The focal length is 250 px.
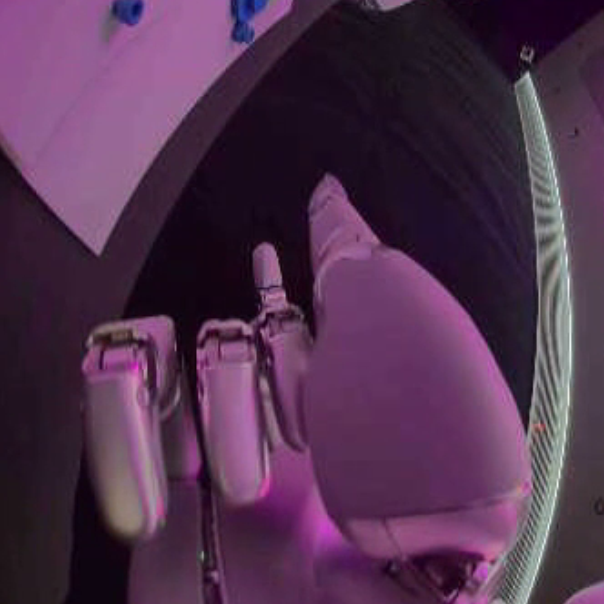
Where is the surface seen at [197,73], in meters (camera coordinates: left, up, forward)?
(0.114, 0.185, 0.202)

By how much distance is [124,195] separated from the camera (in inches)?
7.66

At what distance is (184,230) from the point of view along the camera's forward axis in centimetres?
31.3

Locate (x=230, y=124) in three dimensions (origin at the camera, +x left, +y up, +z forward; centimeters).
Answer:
(11.8, 22.0, 34.3)

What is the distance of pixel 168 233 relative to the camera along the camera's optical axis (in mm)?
306

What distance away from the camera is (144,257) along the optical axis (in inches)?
11.45

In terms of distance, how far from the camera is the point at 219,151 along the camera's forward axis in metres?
0.335

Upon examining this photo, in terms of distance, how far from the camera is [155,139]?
0.200 m

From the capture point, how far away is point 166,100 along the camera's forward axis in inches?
7.24

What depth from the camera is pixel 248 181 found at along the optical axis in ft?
1.131

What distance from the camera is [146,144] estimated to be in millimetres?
191

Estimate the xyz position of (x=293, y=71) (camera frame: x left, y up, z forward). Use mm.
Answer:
(26, 343, 386)

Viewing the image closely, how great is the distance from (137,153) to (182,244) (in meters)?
0.135
